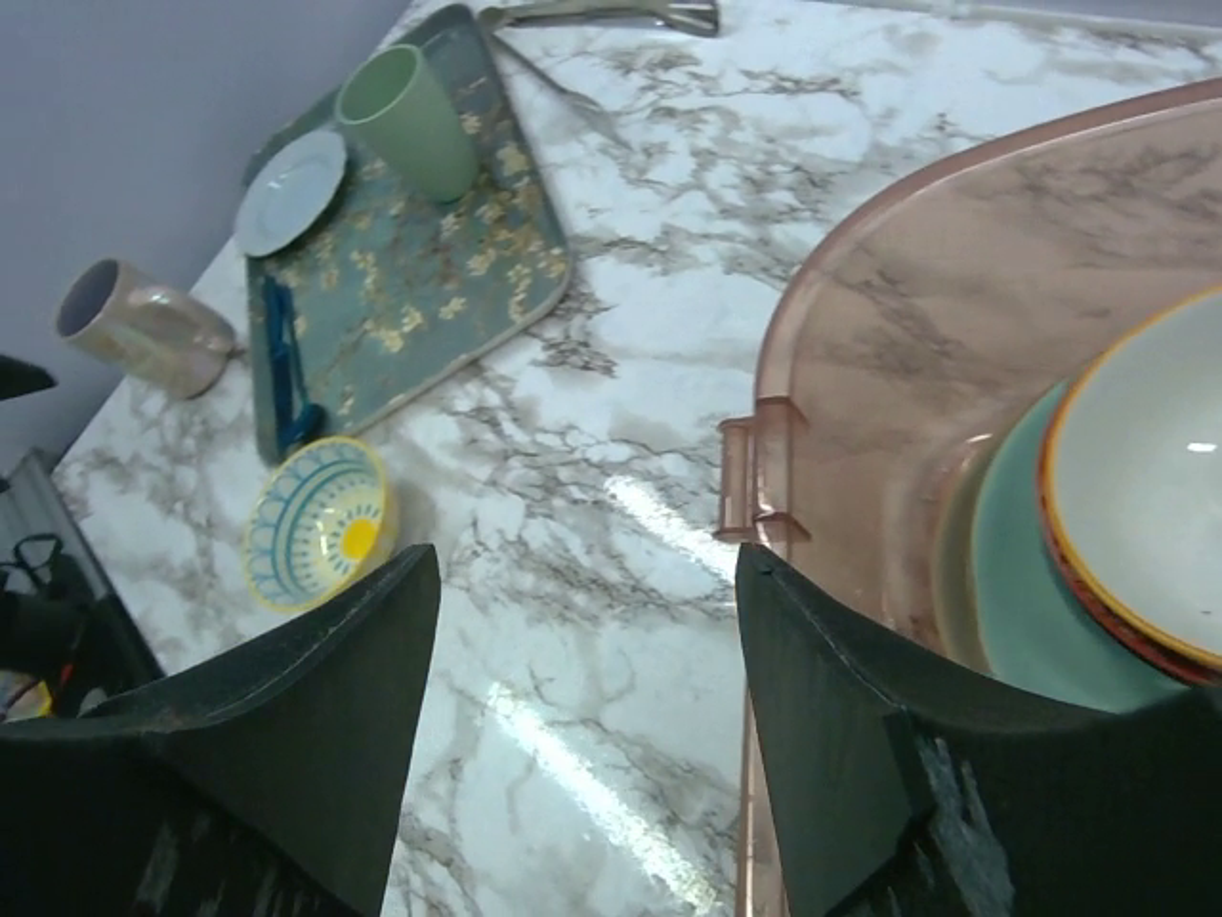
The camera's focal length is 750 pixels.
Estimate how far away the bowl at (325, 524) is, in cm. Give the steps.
True size ≈ 11.2 cm
Edge pixels: (244, 571), (384, 478)
Apparent size = √((384 - 244)² + (571 - 478)²) = 168 px
Depth = focal length · true size / apparent size = 750 · 11.2 / 168 = 50.0 cm
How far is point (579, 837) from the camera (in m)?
0.392
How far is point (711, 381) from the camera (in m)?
0.466
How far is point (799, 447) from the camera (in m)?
0.257
